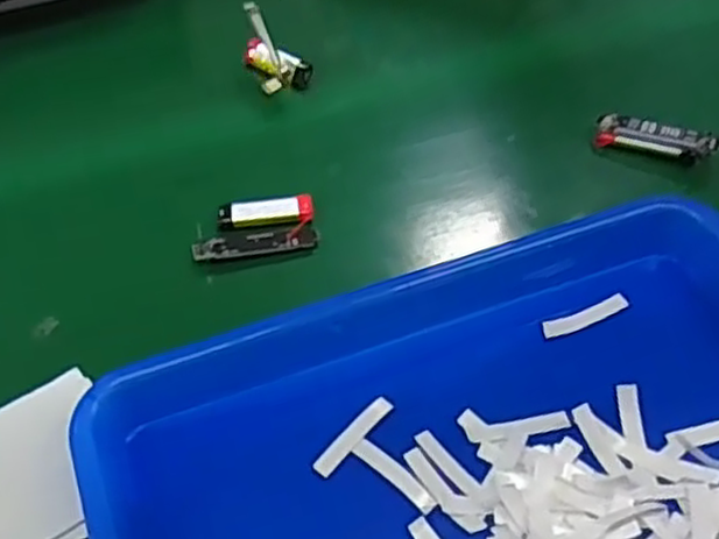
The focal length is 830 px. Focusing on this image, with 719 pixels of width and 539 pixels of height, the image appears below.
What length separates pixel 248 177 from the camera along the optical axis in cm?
77.6

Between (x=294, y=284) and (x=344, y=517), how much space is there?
462 millimetres

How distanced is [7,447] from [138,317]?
1.454 feet

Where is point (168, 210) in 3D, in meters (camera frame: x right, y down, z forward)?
(-0.183, -0.057, 0.786)

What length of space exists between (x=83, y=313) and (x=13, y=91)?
22.0cm

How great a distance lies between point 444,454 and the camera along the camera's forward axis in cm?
37.2

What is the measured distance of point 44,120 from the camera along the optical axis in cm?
73.9

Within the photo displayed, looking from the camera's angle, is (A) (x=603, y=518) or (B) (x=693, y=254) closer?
(A) (x=603, y=518)

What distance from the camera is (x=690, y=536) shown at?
13.28 inches

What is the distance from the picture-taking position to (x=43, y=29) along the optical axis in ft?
2.296

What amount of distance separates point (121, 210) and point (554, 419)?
0.523 m

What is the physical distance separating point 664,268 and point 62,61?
54.1 centimetres

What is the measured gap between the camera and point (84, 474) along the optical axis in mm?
342

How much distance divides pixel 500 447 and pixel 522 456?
0.035 ft

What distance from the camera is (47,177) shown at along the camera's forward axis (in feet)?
2.490

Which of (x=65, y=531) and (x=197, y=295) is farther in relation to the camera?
(x=197, y=295)

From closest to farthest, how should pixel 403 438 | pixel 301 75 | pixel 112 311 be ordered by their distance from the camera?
1. pixel 403 438
2. pixel 301 75
3. pixel 112 311

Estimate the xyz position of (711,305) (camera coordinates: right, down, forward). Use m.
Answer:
(0.167, 0.017, 0.415)

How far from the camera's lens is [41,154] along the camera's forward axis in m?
0.749

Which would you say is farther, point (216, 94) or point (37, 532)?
point (216, 94)

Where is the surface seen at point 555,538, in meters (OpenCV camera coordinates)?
(0.078, 0.108, 0.344)

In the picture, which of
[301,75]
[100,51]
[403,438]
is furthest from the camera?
[100,51]

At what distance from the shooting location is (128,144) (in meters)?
0.765
